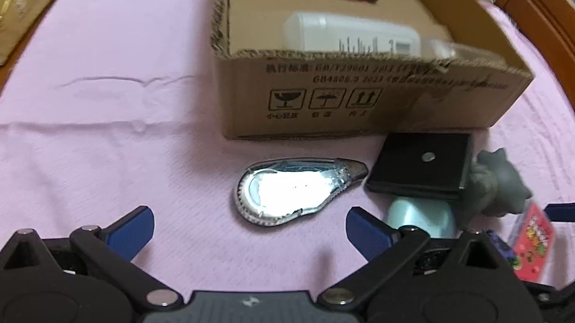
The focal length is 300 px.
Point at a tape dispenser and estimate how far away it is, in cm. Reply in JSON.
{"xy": [294, 189], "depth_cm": 17.2}
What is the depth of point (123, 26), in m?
0.260
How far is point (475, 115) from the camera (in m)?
0.191
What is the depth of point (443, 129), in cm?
21.0
